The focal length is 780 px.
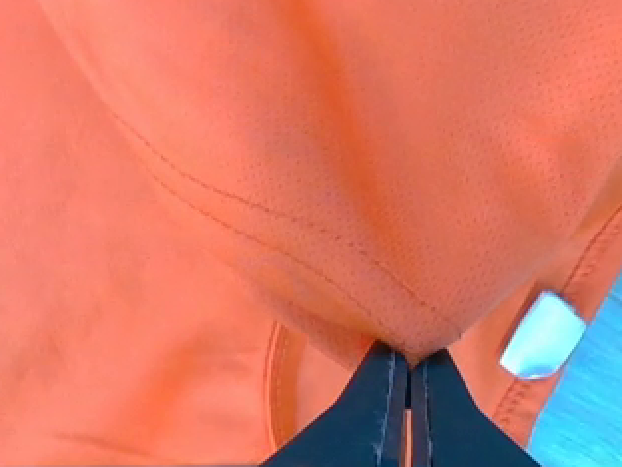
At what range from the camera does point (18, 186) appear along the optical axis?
0.21 m

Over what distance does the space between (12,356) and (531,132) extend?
0.510ft

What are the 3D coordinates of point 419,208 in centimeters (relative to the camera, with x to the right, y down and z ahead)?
(2.1, -0.5, 14.6)

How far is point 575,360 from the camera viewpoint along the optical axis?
23.8 cm

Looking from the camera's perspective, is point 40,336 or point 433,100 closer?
point 433,100

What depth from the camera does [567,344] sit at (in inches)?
8.62

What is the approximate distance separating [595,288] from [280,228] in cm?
12.1

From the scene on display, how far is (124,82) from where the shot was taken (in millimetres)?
169

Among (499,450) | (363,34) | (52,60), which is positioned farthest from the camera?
(52,60)

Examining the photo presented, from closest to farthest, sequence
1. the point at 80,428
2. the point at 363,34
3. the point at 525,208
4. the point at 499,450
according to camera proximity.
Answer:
1. the point at 499,450
2. the point at 525,208
3. the point at 363,34
4. the point at 80,428

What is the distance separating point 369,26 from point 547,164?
5.2 centimetres

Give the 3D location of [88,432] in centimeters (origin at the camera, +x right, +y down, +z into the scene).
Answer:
(-6.2, 5.7, 23.0)

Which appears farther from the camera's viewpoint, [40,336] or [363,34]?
[40,336]

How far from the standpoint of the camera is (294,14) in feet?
0.58

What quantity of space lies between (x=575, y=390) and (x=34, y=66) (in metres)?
0.18

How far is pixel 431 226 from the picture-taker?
0.474 ft

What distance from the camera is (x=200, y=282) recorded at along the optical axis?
0.718 feet

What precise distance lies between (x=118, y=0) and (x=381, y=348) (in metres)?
0.10

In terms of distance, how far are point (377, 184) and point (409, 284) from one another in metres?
0.02

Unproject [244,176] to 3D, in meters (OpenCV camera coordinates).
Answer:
(-0.012, -0.010, 0.149)

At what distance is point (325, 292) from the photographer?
14.5cm

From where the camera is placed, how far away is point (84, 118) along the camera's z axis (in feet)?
0.70

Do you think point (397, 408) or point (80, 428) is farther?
point (80, 428)
